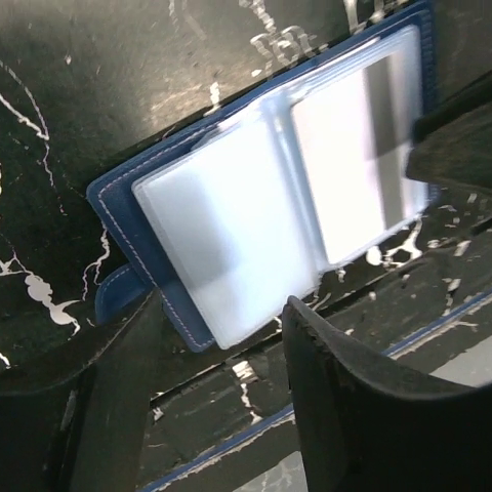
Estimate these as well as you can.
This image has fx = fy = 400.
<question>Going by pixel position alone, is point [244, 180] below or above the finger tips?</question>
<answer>Above.</answer>
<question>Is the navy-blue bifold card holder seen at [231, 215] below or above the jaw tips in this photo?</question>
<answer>Above.</answer>
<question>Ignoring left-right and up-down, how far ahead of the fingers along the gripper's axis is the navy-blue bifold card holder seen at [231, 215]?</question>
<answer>35 millimetres.</answer>
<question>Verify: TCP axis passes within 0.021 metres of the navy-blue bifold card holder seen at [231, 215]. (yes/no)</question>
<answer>Yes.</answer>
